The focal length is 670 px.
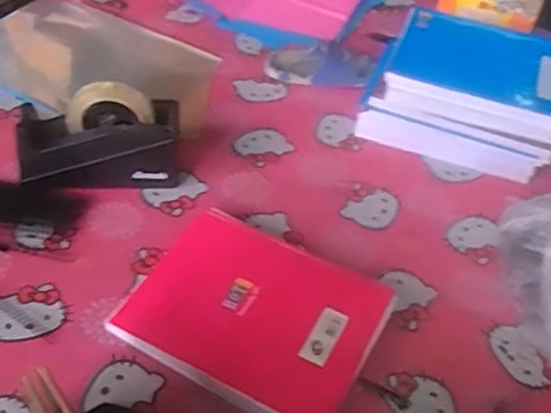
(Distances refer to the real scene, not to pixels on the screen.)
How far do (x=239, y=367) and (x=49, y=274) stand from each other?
25.3 centimetres

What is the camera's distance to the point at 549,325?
742 mm

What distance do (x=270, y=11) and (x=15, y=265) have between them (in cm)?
72.8

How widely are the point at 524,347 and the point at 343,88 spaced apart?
0.513m

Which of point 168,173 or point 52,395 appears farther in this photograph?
point 168,173

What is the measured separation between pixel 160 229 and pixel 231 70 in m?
0.398

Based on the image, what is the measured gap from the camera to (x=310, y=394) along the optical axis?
26.91 inches

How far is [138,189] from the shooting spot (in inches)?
35.04

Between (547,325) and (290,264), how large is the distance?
292 millimetres

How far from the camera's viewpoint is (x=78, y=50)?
119.3 centimetres

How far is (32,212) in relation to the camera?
840 millimetres

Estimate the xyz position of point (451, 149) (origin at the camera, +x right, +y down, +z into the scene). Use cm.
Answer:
(25.1, -8.1, 97.3)

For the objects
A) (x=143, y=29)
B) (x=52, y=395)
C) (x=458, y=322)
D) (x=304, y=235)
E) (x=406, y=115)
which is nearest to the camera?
(x=52, y=395)

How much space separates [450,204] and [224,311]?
0.371 metres

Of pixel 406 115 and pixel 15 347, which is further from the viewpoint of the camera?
pixel 406 115

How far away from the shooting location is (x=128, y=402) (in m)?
0.676

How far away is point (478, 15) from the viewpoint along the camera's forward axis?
121.3 cm

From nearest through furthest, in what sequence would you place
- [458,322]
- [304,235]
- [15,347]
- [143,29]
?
[15,347]
[458,322]
[304,235]
[143,29]

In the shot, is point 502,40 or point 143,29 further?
point 143,29

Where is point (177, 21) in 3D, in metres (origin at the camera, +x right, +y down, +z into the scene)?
(-0.180, -0.339, 1.229)

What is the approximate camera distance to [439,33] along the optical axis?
1.033m

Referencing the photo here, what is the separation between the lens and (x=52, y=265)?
787mm

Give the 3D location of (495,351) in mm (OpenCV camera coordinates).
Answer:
(248, 164, 766)
